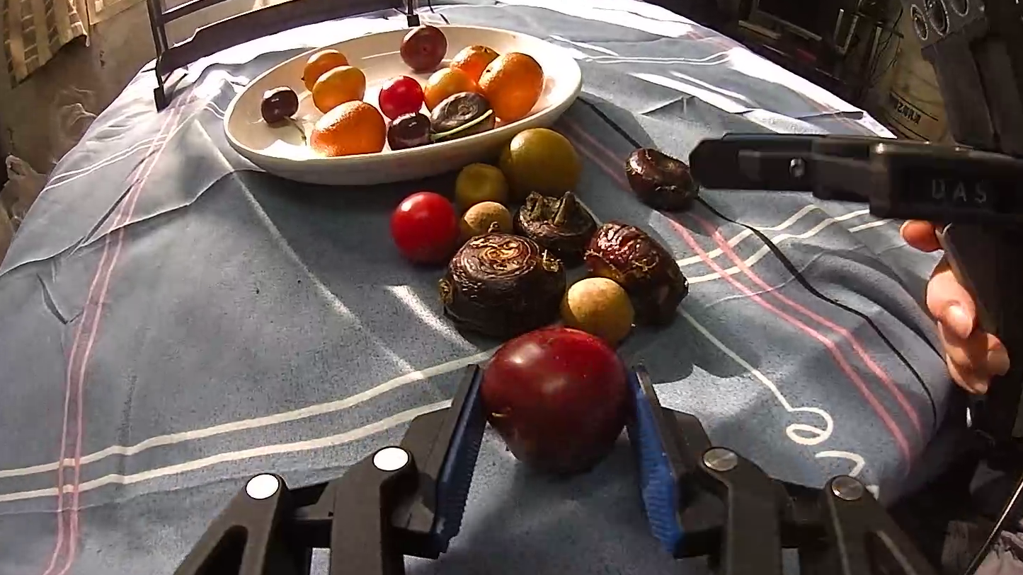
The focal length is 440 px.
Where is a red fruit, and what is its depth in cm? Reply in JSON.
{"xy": [552, 388], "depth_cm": 9.8}
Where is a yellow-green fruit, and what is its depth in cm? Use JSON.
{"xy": [595, 305], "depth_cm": 14.9}
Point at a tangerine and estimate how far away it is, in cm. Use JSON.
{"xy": [352, 126], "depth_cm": 19.7}
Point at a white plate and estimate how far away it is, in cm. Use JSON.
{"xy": [407, 165], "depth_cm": 19.2}
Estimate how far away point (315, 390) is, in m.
0.135
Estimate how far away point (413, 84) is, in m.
0.256
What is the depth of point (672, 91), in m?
0.327
